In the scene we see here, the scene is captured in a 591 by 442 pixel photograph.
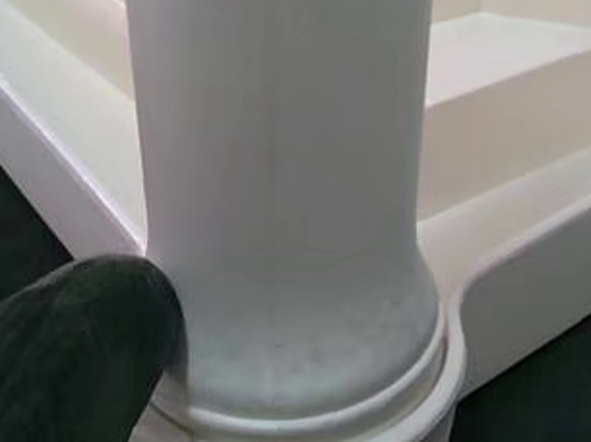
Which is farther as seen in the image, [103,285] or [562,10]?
[562,10]

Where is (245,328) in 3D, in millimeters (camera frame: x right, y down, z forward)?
(-6, 12, 89)

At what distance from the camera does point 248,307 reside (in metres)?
0.088

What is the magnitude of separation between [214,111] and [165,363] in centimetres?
3.2

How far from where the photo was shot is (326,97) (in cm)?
7.5

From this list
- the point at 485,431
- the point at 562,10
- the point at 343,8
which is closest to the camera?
the point at 343,8

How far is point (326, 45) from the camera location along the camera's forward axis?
7.3cm

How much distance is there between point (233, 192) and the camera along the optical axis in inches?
3.21

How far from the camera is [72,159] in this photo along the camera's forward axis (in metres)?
0.162

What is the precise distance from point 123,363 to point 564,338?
0.311 feet

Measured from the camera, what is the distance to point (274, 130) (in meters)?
0.077

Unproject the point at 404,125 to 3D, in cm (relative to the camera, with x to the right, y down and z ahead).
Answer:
(1.1, -1.0, 8.2)

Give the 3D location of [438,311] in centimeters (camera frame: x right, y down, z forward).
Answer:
(1.9, 1.2, 10.2)

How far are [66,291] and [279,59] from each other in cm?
3.1

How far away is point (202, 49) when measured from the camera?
76 millimetres

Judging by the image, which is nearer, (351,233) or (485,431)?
(351,233)

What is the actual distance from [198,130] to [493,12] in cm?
26.0

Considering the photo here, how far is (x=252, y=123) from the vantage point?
3.03 inches

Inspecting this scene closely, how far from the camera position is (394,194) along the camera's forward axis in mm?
85

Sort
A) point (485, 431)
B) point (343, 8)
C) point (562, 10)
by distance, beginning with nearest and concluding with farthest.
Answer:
point (343, 8)
point (485, 431)
point (562, 10)

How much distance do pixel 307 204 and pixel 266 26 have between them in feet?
0.062
